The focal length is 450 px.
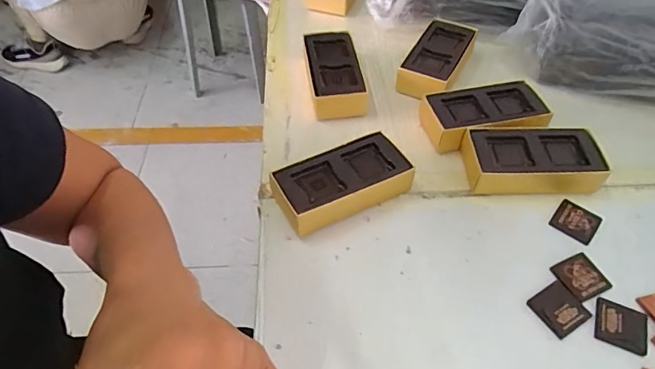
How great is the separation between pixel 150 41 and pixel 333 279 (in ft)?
6.066

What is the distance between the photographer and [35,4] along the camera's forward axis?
159.5 cm

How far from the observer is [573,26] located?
19.12 inches

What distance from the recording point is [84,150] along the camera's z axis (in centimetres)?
37.1

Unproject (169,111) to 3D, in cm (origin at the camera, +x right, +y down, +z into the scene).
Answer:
(-61.0, -28.3, 173.3)

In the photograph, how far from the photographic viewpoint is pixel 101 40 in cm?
173.3

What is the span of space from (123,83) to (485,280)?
1.761m

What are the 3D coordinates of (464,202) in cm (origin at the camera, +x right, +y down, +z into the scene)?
(12.2, 1.6, 40.0)

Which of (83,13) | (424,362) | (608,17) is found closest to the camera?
(424,362)

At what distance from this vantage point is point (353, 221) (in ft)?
1.266

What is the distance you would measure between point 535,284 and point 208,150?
1303 mm

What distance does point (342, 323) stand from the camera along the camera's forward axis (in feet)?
1.087

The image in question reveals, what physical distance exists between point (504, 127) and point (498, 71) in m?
0.152

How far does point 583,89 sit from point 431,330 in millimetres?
338

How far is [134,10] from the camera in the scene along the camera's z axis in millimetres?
1742

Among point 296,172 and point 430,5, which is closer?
point 296,172

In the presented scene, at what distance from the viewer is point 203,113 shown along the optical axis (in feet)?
5.555

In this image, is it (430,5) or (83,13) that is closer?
(430,5)

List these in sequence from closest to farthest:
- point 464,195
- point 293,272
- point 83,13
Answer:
point 293,272
point 464,195
point 83,13

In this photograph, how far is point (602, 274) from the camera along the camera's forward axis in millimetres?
356

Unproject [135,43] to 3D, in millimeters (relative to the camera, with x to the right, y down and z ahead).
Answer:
(-823, -604, 1925)

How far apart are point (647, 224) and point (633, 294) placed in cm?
7.8

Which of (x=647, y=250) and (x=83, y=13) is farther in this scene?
(x=83, y=13)
